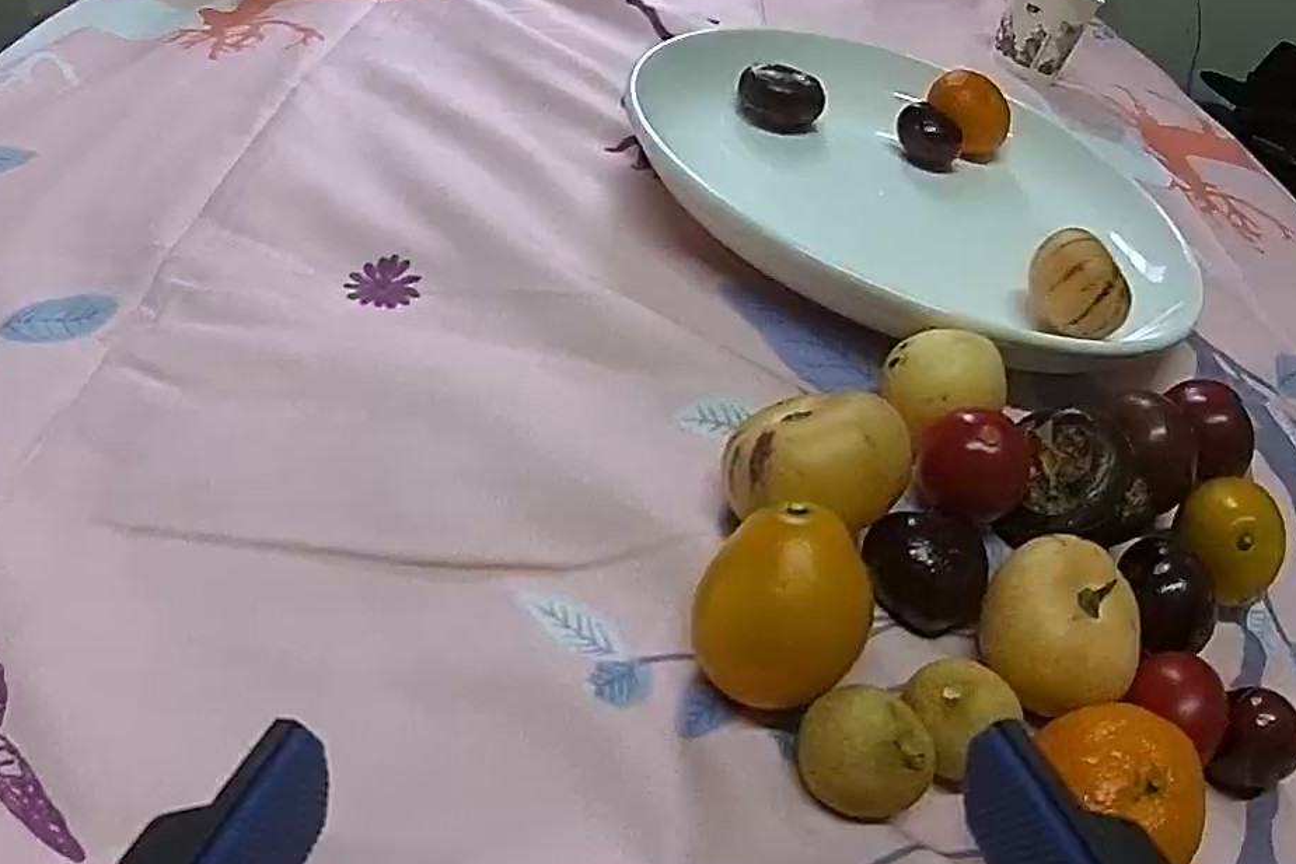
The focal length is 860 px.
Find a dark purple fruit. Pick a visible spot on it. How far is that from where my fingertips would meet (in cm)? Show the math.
Where the fingertips would meet: at (640, 712), depth ≈ 13.1 cm
Dark purple fruit: at (925, 556), depth ≈ 19.4 cm
Forward = object depth - fingertip depth = 19.4 - 13.1 = 6.3 cm
Right of the fingertips ≈ 6.7 cm
Down from the fingertips ≈ -1.9 cm
Distance = √(forward² + right² + down²) = √(6.3² + 6.7² + (-1.9)²) = 9.4 cm
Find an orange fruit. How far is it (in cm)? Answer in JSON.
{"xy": [1120, 759], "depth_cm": 14.4}
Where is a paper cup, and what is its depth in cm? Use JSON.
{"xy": [1043, 20], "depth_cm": 50.1}
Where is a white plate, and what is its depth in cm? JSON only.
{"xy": [894, 247], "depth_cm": 31.5}
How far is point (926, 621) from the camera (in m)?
0.194
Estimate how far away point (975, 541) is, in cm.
20.0
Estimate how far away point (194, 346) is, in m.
0.228
